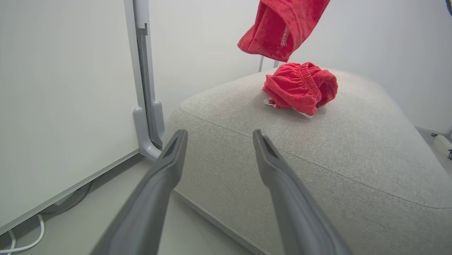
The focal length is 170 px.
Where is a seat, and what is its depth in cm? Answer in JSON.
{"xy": [317, 152], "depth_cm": 26.8}
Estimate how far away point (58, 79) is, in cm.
38.7
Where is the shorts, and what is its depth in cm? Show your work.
Position in the image: (300, 86)
Edge pixels: (266, 78), (335, 95)
Apparent size = sqrt((335 - 266)^2 + (95 - 78)^2) = 71 px
Physical size ≈ 13.6 cm
Distance = focal length * physical size / apparent size = 170 * 13.6 / 71 = 32.6 cm
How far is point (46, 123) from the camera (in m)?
0.391
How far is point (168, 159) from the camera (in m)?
0.079
